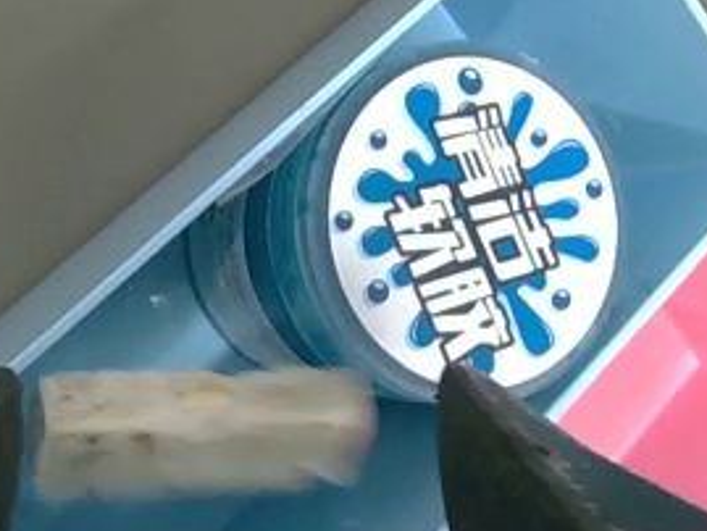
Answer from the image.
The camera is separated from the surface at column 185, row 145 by 23.3 centimetres.
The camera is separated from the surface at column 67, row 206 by 22.1 centimetres.
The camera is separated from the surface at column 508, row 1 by 23.8 centimetres.
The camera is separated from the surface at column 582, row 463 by 10.9 centimetres.
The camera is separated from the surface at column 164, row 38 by 23.0 centimetres.
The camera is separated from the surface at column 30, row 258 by 21.7 centimetres.
